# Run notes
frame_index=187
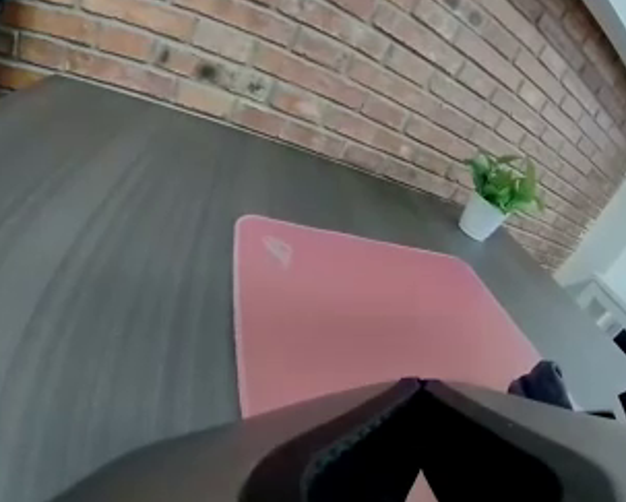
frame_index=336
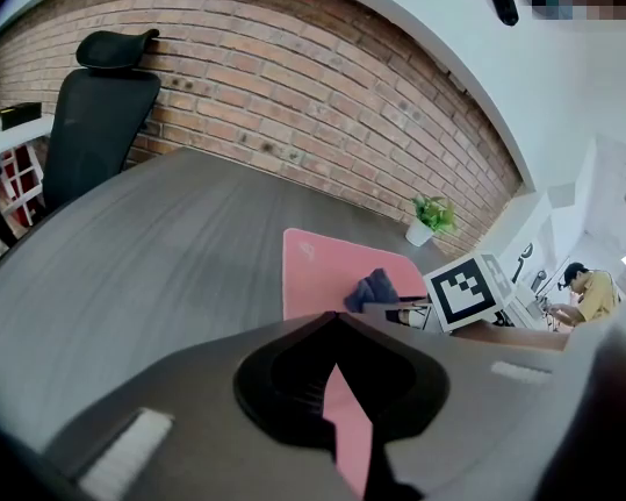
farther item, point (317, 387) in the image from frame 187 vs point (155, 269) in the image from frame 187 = Point (155, 269) in the image from frame 187
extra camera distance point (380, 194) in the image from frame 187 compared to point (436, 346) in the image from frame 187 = 12.8 inches
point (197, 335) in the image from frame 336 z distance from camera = 6.8 inches
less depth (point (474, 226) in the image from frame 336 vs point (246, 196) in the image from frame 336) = Point (246, 196) in the image from frame 336
